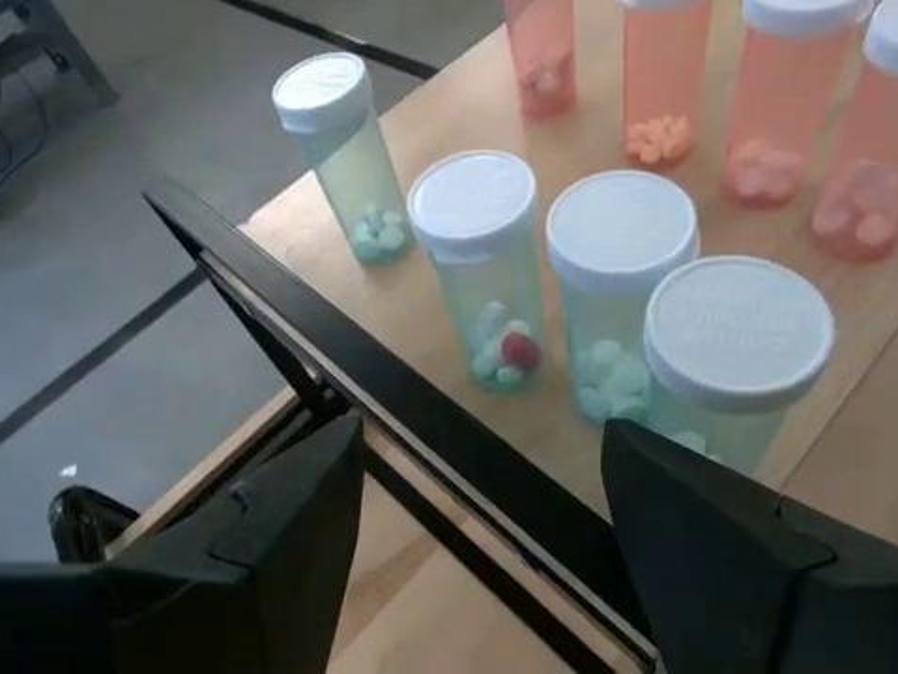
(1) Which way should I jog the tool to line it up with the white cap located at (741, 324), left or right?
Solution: right
